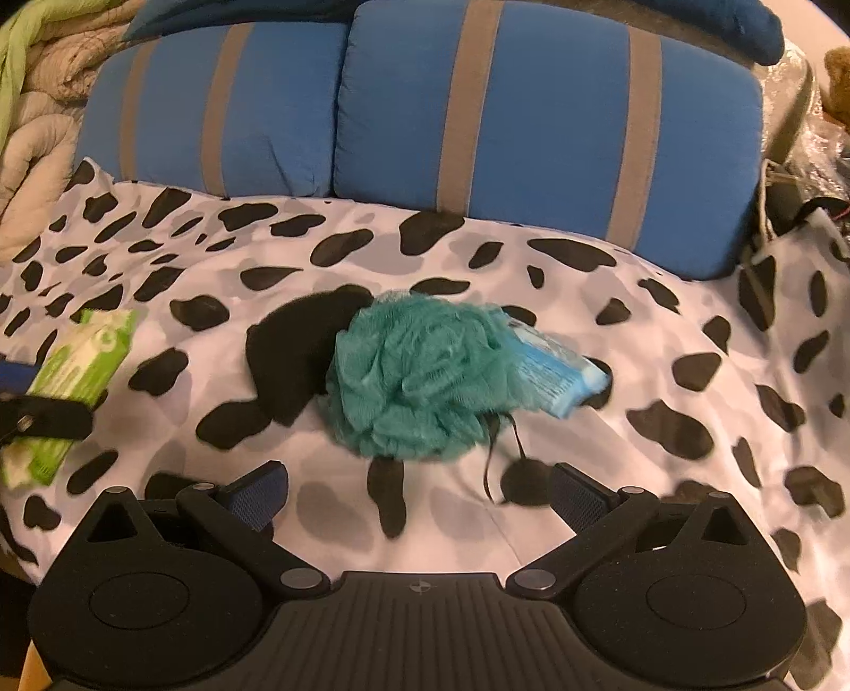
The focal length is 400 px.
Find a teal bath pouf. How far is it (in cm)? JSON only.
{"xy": [420, 372], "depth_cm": 21.1}
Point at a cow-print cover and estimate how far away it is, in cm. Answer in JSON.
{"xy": [615, 456], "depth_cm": 24.9}
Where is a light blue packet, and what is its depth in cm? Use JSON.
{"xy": [558, 372], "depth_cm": 30.3}
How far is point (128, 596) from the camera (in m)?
0.042
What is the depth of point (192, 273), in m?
0.389
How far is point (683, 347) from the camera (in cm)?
33.4
